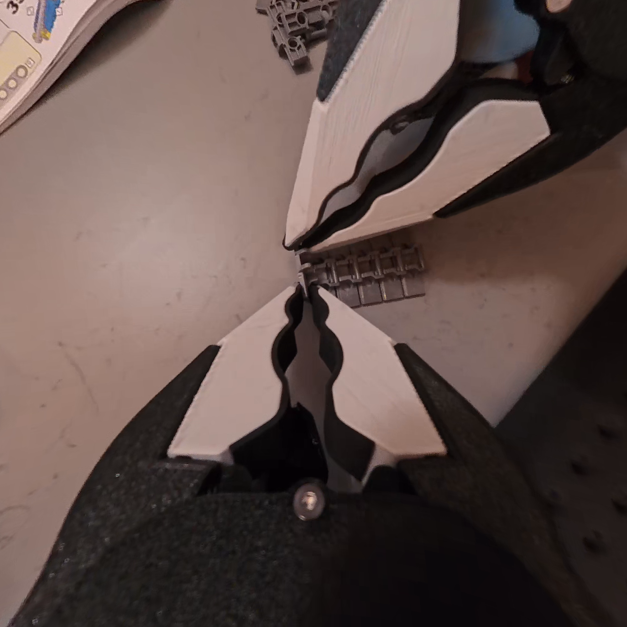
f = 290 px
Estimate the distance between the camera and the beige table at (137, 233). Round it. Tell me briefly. The depth at the beige table at (137, 233) is 16 centimeters.
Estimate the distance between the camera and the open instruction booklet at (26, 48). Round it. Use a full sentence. The depth at the open instruction booklet at (26, 48) is 16 centimeters.
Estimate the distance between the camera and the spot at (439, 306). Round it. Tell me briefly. The depth at the spot at (439, 306) is 16 centimeters.
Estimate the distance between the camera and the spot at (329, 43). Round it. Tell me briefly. The depth at the spot at (329, 43) is 8 centimeters.
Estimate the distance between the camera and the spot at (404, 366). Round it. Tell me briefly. The depth at the spot at (404, 366) is 9 centimeters.
